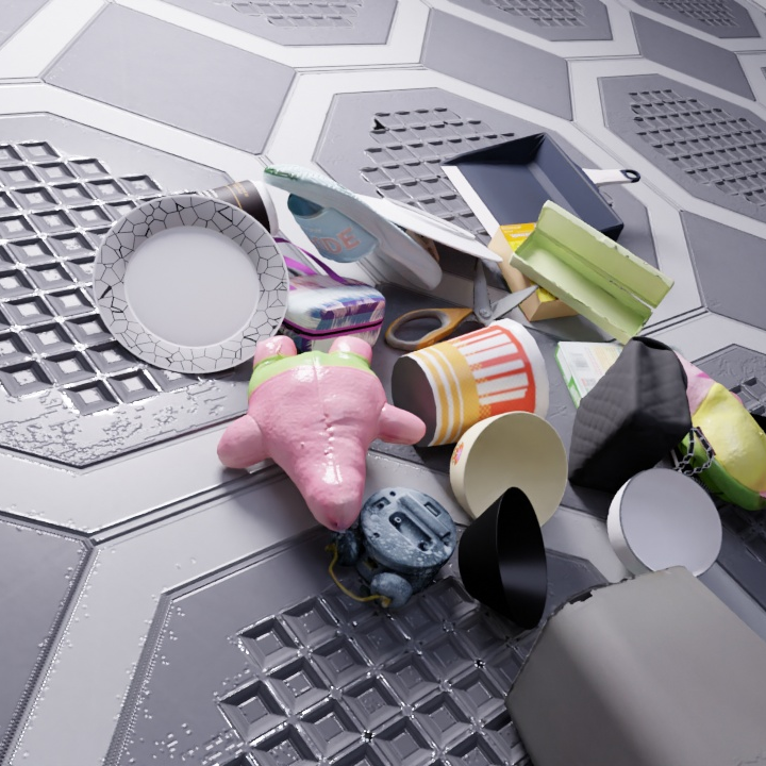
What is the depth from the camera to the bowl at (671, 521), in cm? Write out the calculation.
Opposite edges: (606, 521), (721, 521)
True span across the view ≈ 11.4 cm
Apparent span = 721 - 606 = 115 px
Focal length ≈ 980 px
Distance from the camera = focal length · true span / apparent span = 980 · 11.4 / 115 = 97.1 cm
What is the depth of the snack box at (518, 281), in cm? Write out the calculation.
Opposite edges: (506, 224), (551, 319)
True span across the view ≈ 13.5 cm
Apparent span = √((551 - 506)² + (319 - 224)²) = 105 px
Distance from the camera = focal length · true span / apparent span = 980 · 13.5 / 105 = 126.0 cm
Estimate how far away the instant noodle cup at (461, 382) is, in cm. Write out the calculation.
Opposite edges: (394, 404), (544, 361)
True span across the view ≈ 16.0 cm
Apparent span = √((544 - 394)² + (404 - 361)²) = 156 px
Distance from the camera = focal length · true span / apparent span = 980 · 16.0 / 156 = 100.5 cm
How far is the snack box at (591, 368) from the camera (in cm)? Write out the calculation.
Opposite edges: (555, 350), (622, 350)
True span across the view ≈ 8.0 cm
Apparent span = 622 - 555 = 67 px
Distance from the camera = focal length · true span / apparent span = 980 · 8.0 / 67 = 117.0 cm
